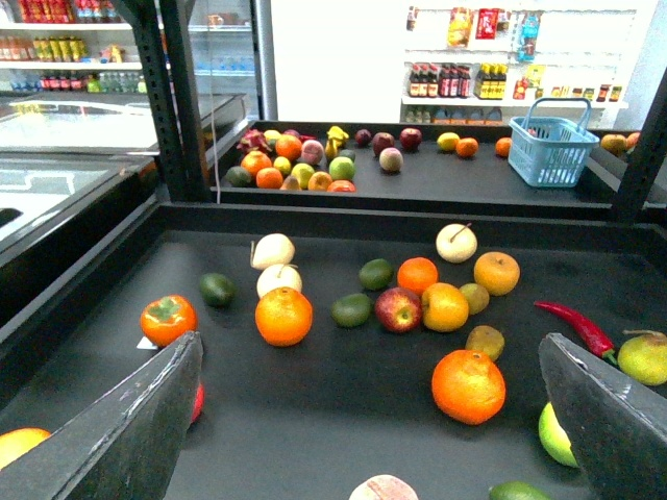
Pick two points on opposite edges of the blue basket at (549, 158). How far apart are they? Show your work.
Physical span ≈ 29.4 cm
Opposite edges: (512, 142), (598, 142)
Span in the image = 598 - 512 = 86 px
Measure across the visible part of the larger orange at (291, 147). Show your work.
Physical span ≈ 10.5 cm
Opposite edges: (276, 141), (300, 152)
Span in the image = √((300 - 276)² + (152 - 141)²) = 26 px
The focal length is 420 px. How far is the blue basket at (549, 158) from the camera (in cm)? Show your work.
Distance from the camera = focal length · physical span / span in the image = 420 · 29.4 / 86 = 143.6 cm
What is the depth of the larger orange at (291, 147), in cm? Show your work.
Distance from the camera = focal length · physical span / span in the image = 420 · 10.5 / 26 = 169.6 cm
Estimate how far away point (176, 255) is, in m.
0.990
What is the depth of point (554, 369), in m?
0.096
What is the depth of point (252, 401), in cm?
62.0
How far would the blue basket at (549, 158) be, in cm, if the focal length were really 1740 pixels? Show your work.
Distance from the camera = focal length · physical span / span in the image = 1740 · 29.4 / 86 = 594.8 cm
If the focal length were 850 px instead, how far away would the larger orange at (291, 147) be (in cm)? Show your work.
Distance from the camera = focal length · physical span / span in the image = 850 · 10.5 / 26 = 343.3 cm
